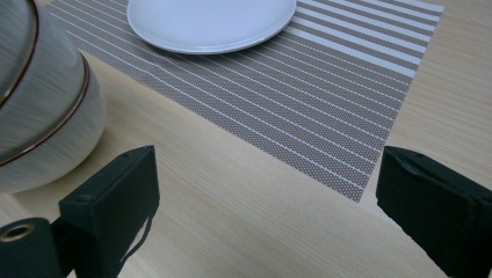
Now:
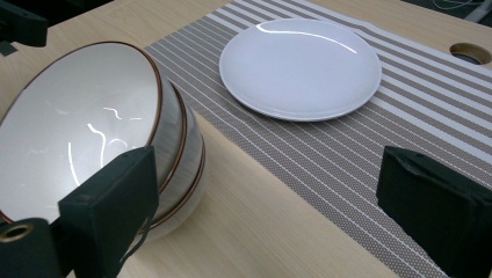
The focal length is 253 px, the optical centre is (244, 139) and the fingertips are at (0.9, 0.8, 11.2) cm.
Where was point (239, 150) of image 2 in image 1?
[153, 92]
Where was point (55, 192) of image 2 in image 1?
out of view
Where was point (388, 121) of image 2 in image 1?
[306, 47]
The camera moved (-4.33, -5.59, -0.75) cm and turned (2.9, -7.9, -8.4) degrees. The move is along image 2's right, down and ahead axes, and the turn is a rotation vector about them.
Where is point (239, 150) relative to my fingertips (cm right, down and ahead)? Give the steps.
In image 1: (153, 92)
Lens distortion: small
Corrected for the turn = (153, 92) rotated by (-2.9, 7.9, 8.4) degrees = (198, 97)
Parallax in y = 97 − 150 = -53 px
Pixels from centre = 97 − 139 = -42 px
Depth = (focal length × move down − pixels from centre × move ahead) ÷ parallax = (253 × (-5.59) − (-42) × (-0.75)) ÷ (-53) = (-1414.27 − 31.5) ÷ (-53) = -1445.77 ÷ (-53) = 27.3 cm
Right of the camera = (x − centre x) × depth ÷ focal length = (239 − 244) × 27.3 ÷ 253 = -0.5 cm
Down from the camera = (y − centre y) × depth ÷ focal length = (150 − 139) × 27.3 ÷ 253 = 1.2 cm
Offset = (right, down, depth) − fingertips = (-0.5, 1.2, 27.3) − (0.9, 0.8, 11.2) = (-1.4, 0.4, 16.1) cm
If I closed now, would that point be between the fingertips? no
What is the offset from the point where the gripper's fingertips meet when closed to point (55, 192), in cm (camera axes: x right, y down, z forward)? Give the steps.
In image 1: out of view, so can't triangulate
Depth ≈ 15.9 cm
Right of the camera ≈ -12.1 cm
Down from the camera ≈ 3.4 cm
Offset = (right, down, depth) − fingertips = (-12.1, 3.4, 15.9) − (0.9, 0.8, 11.2) = (-13.0, 2.6, 4.7) cm
If I closed now, would that point be between the fingertips? no
